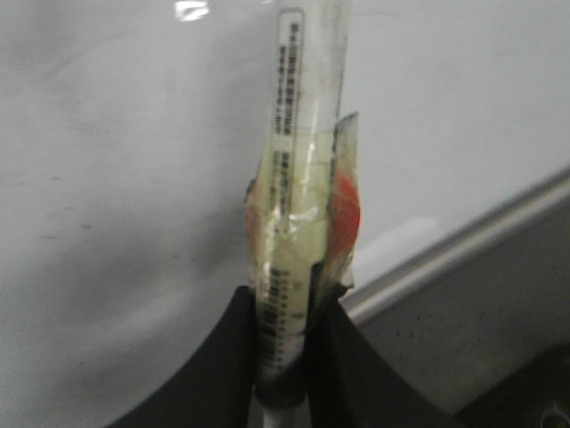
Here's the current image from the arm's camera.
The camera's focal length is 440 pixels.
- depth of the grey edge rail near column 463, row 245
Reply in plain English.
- It's 8.5 inches away.
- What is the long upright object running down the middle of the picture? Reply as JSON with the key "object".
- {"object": "white marker-like stick with dark printing"}
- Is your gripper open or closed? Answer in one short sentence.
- It is closed around a long, pale object.
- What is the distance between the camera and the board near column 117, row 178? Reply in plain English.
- Depth: 5.9 inches.
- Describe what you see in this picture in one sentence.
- A gripper with dark fingers holds a white, marker-like stick with dark printing over a blurry, pale board-like surface that has a grey edge.
